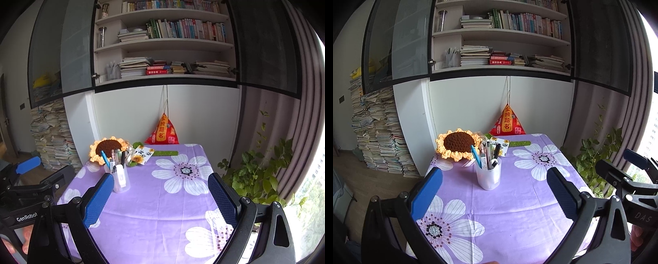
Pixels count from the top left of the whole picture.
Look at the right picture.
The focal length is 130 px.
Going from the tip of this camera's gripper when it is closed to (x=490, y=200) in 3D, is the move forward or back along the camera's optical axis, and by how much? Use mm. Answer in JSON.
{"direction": "forward", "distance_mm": 197}

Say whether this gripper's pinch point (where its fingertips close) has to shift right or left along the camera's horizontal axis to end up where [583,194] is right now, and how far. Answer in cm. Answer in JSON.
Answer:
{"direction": "right", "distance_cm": 6.1}

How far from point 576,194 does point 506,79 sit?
29.90 inches

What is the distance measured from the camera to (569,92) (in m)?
0.819

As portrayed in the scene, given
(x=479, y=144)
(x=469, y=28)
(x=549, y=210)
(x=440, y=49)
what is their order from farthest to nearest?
(x=440, y=49) > (x=469, y=28) > (x=479, y=144) > (x=549, y=210)

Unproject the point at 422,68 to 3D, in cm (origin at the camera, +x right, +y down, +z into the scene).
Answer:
(-44.0, -38.3, 57.4)

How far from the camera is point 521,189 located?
0.363m

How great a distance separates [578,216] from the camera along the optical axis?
0.047 metres

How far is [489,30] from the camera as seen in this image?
592 mm

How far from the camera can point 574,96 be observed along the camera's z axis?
0.852 m

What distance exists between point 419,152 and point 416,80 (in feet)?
1.711

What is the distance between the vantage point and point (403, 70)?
0.511 metres

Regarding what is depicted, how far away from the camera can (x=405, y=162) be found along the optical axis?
2.968 ft

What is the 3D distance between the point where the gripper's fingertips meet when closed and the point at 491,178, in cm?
22.6

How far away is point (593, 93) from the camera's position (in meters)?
0.665

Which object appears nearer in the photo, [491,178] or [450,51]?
[491,178]

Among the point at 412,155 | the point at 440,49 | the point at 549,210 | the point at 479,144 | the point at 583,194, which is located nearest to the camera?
the point at 583,194

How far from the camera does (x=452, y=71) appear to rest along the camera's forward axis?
0.671m

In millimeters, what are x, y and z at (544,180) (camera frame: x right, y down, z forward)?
(168, 168, 390)

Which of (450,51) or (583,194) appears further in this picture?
(450,51)

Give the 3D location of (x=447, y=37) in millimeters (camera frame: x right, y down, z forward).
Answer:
(-330, -641, 604)

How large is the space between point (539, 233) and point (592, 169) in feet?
1.918

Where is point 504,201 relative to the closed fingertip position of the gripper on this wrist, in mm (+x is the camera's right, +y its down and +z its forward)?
(23, 165, 195)

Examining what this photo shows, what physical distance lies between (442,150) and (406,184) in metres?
0.873

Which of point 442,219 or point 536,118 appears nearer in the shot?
point 442,219

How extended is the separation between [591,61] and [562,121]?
0.555m

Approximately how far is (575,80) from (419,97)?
111.8cm
